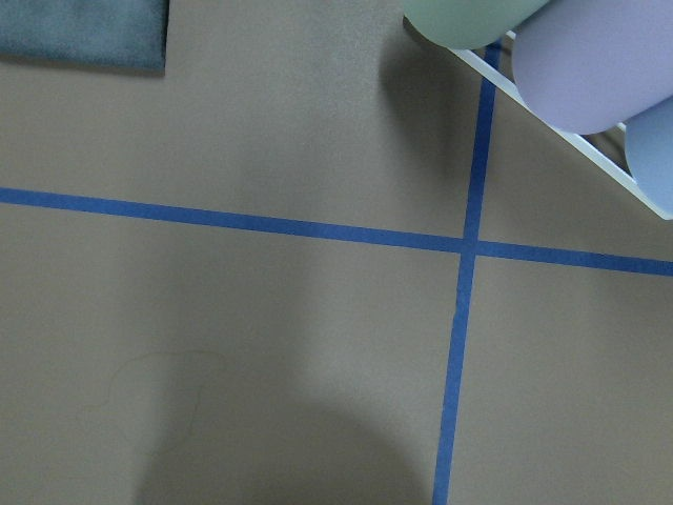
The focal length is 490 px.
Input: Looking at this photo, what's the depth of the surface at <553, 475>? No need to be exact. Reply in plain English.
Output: That's 33 centimeters.
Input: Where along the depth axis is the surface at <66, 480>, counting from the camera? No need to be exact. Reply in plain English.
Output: Looks like 33 centimeters.
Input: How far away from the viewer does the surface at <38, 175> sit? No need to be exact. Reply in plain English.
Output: Somewhere near 33 centimeters.
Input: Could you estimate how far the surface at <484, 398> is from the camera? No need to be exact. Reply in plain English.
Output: 33 centimeters, roughly.
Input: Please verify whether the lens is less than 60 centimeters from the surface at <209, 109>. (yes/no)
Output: yes
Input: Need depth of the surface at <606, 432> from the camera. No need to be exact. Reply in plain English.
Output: 32 centimeters, roughly.
